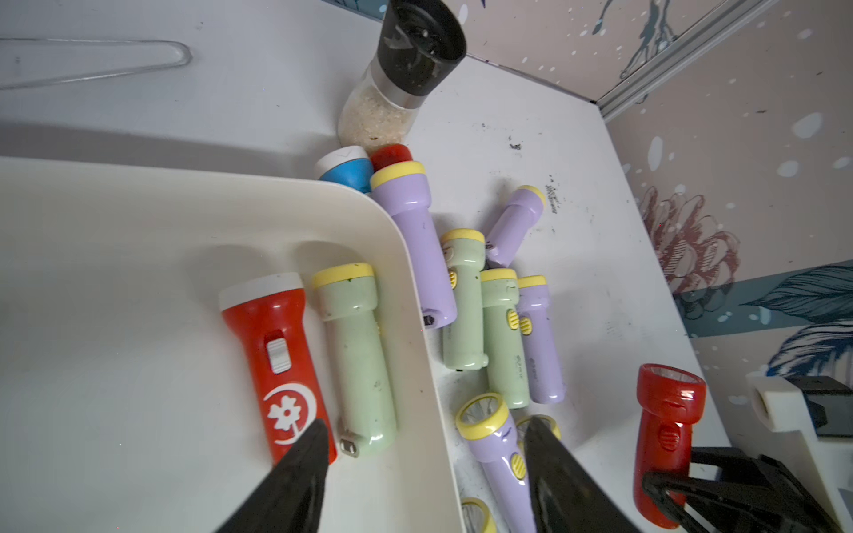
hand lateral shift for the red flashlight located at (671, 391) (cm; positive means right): 19.9
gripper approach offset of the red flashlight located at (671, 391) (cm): 10.8
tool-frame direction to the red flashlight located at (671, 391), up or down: down
